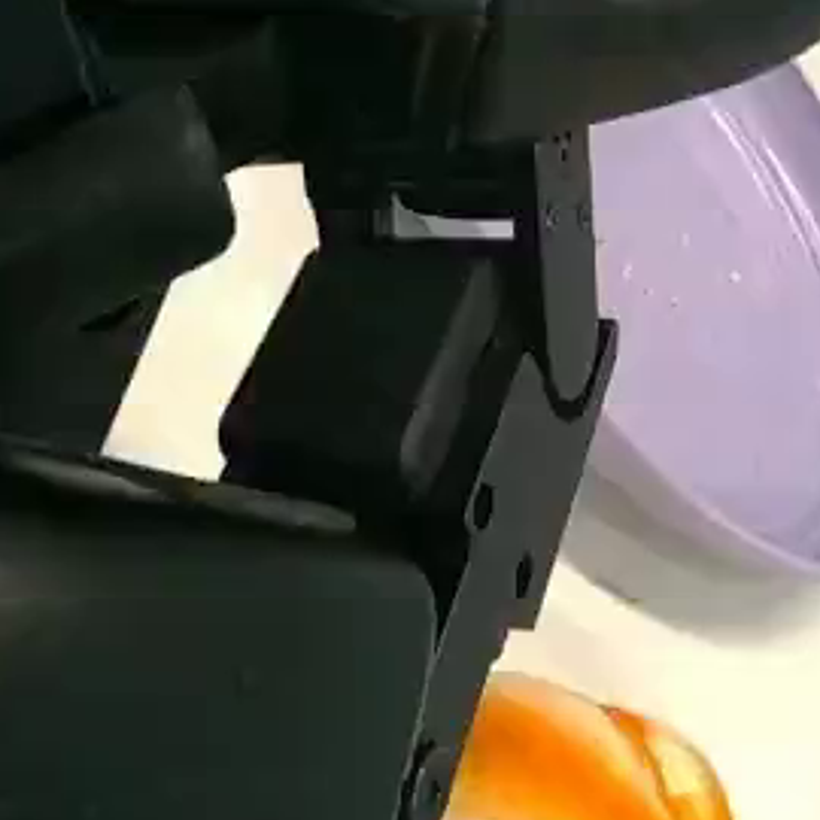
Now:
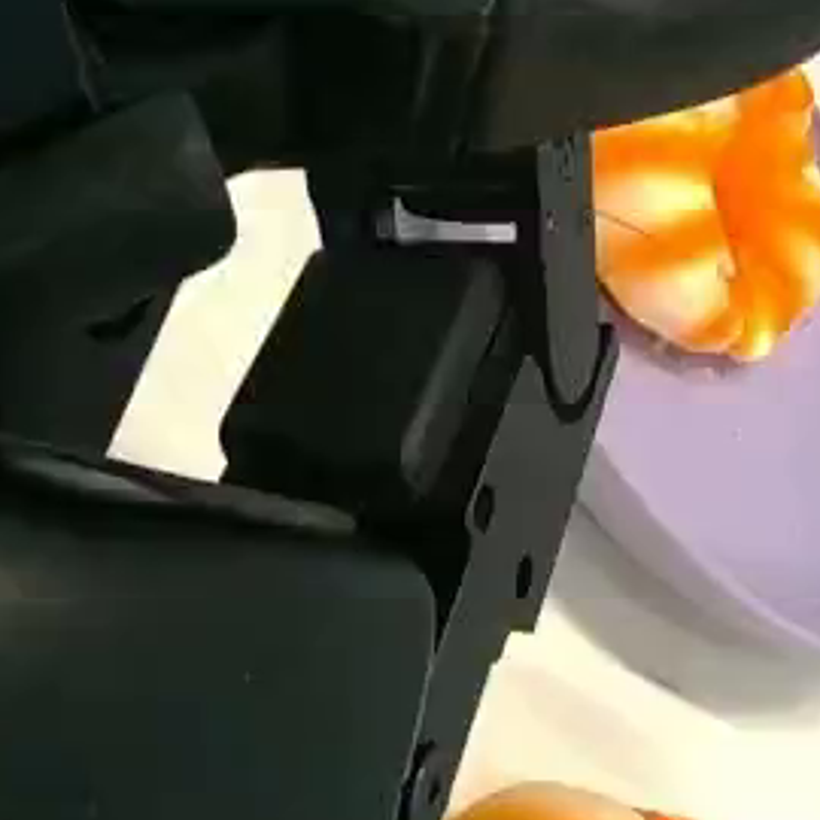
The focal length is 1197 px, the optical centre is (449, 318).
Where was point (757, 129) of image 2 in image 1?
hidden
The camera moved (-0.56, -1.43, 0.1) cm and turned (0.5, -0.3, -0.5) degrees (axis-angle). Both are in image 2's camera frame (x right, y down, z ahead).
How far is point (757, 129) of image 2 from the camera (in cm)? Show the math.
Same point in image 1: hidden, so can't triangulate
Depth by eye ≈ 29.1 cm
